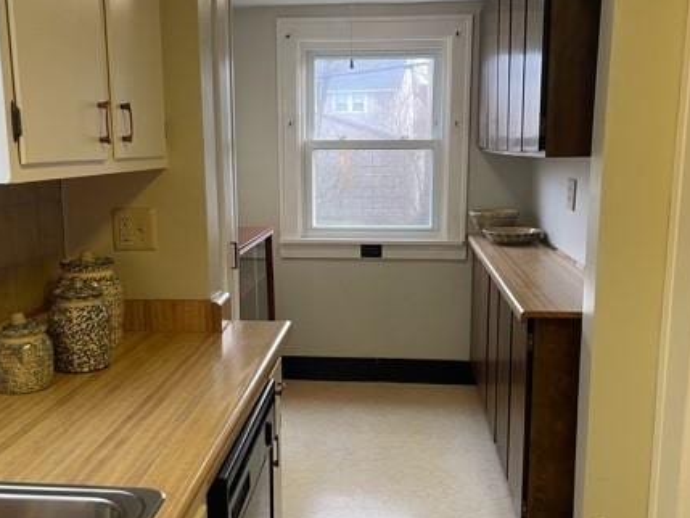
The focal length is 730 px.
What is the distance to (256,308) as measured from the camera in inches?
153

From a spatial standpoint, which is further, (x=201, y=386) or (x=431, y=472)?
(x=431, y=472)

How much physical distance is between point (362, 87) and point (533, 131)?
6.51 feet

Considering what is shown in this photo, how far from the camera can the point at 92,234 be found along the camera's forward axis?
201 cm

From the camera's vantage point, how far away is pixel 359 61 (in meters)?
4.21

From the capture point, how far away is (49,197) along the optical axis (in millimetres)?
1935

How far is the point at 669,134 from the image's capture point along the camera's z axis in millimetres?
1891

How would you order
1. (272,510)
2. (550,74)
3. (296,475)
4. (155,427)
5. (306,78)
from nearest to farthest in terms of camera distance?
1. (155,427)
2. (272,510)
3. (550,74)
4. (296,475)
5. (306,78)

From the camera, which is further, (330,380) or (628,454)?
(330,380)

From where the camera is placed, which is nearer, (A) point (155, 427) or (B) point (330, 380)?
(A) point (155, 427)

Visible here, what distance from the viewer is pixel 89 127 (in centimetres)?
142

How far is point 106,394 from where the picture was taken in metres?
1.50

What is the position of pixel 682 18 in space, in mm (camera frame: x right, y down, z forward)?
(835, -593, 1851)

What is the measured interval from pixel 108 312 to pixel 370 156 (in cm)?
276

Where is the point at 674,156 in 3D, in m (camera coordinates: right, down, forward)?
(0.84, -0.26, 1.89)

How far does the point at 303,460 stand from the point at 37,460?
2.17 meters

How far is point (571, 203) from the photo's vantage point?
312 centimetres

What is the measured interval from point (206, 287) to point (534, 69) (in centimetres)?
127

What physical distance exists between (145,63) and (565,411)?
1.57 metres

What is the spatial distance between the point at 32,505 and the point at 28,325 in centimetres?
58

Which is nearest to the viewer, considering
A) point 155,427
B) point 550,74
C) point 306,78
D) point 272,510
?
point 155,427

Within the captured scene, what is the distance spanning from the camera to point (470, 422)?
146 inches

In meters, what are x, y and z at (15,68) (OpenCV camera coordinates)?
(-0.53, -0.30, 1.16)
